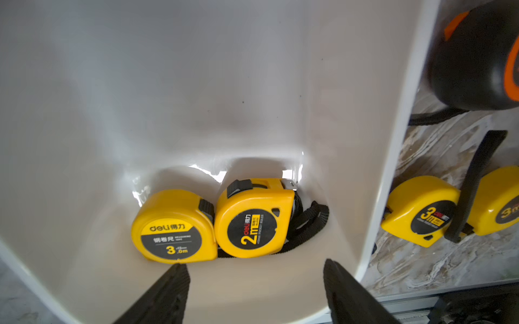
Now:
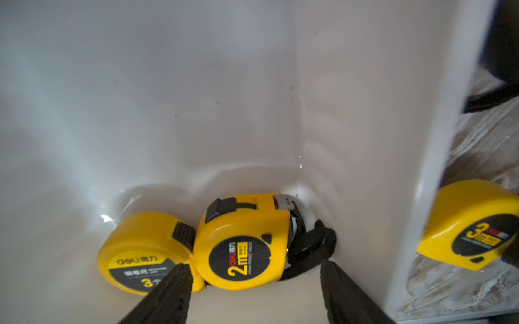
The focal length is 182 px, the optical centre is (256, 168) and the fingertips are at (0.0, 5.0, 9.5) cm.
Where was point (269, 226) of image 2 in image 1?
[278, 202]
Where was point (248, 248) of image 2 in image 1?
[260, 220]
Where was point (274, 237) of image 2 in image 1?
[281, 211]
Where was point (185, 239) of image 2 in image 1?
[207, 211]
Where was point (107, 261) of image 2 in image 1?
[142, 228]
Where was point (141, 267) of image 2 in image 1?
[169, 234]
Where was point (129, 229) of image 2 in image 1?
[161, 201]
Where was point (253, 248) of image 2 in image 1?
[264, 220]
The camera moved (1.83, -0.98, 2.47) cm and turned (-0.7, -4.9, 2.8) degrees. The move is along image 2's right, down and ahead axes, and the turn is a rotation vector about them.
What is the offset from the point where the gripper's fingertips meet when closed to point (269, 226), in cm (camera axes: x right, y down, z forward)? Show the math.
Same point in image 1: (278, 202)
Lens distortion: small
Without the rotation = (278, 202) rotated by (0.7, 4.9, -2.8) degrees = (296, 199)
Parallax in x = 296 − 269 = 27 px
Pixels from centre = 296 − 256 = 40 px
Depth = (focal length × move right − pixels from centre × move ahead) ÷ parallax = (182 × 1.83 − 40 × 2.47) ÷ 27 = (333.06 − 98.8) ÷ 27 = 234.26 ÷ 27 = 8.7 cm
Right of the camera ≈ 0.6 cm
Down from the camera ≈ 2.6 cm
Offset = (right, down, depth) − fingertips = (0.6, 2.6, 8.7) − (0.0, 5.0, 9.5) = (0.6, -2.4, -0.8) cm
Would closing now pinch that exact spot? no
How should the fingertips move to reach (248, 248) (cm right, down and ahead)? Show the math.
Same point in image 1: (260, 220)
Lens distortion: small
Without the rotation = (260, 220) rotated by (0.7, 4.9, -2.8) degrees = (278, 217)
Parallax in y = 217 − 248 = -31 px
Pixels from centre = 217 − 168 = 49 px
Depth = (focal length × move down − pixels from centre × move ahead) ÷ parallax = (182 × (-0.98) − 49 × 2.47) ÷ (-31) = (-178.36 − 121.03) ÷ (-31) = -299.39 ÷ (-31) = 9.7 cm
Right of the camera ≈ -0.4 cm
Down from the camera ≈ 3.9 cm
Offset = (right, down, depth) − fingertips = (-0.4, 3.9, 9.7) − (0.0, 5.0, 9.5) = (-0.4, -1.1, 0.2) cm
Would closing now pinch that exact spot? maybe
